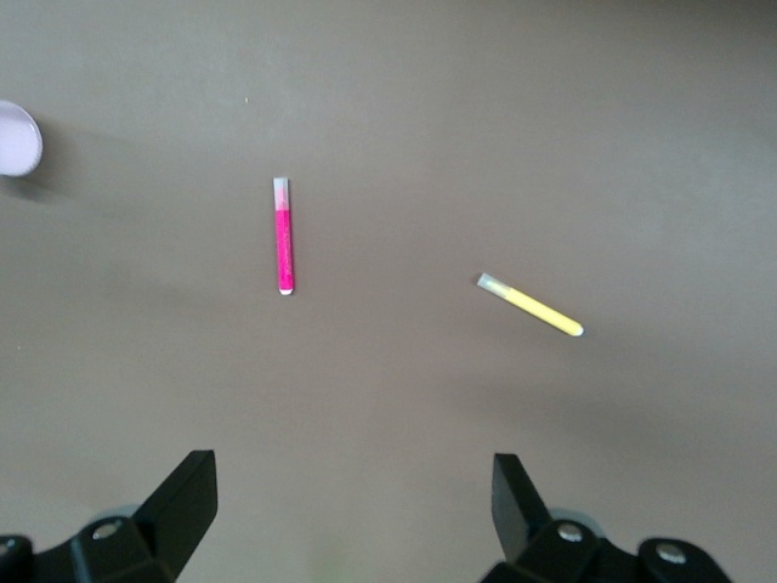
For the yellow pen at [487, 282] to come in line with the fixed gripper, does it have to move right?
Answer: no
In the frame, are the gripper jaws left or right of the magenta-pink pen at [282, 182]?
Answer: right
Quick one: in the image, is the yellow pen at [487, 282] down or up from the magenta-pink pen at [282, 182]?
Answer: down
